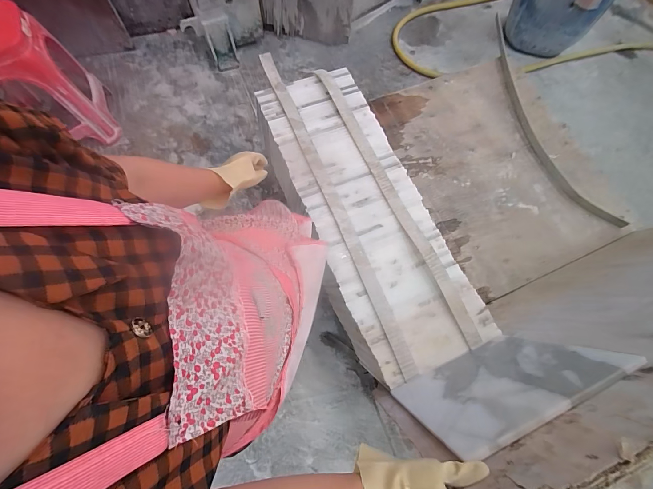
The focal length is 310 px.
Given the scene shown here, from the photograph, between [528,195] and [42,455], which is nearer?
[42,455]

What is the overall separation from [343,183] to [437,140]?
641 millimetres

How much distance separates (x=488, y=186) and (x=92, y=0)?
2.00 metres

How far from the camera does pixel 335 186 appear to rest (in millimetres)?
843

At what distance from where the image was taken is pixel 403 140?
49.99 inches

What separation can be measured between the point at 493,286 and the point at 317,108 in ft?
2.77

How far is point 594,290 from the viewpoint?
0.80 metres

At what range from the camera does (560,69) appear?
174.8 centimetres

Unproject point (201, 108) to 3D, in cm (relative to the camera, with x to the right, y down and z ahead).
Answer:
(-63.8, -69.7, 157.7)

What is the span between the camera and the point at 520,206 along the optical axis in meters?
1.20

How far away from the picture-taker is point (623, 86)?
68.50 inches

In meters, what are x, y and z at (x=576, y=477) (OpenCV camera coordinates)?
(0.253, 0.236, 0.313)

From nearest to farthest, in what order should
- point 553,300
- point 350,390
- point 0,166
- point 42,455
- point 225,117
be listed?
point 42,455, point 0,166, point 553,300, point 350,390, point 225,117

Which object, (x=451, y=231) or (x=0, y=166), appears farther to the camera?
(x=451, y=231)

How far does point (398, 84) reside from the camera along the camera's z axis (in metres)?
1.69

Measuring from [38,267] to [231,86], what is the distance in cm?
175.2

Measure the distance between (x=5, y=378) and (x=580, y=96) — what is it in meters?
2.39

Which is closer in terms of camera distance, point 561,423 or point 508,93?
point 561,423

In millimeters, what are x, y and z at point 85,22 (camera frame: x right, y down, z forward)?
(-1186, -1090, 1516)

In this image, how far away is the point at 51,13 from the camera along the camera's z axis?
144.8 centimetres

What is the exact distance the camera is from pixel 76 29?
153.1cm

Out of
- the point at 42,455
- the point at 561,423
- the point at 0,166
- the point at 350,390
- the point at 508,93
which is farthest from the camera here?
the point at 508,93

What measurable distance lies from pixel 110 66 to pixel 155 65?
0.25m
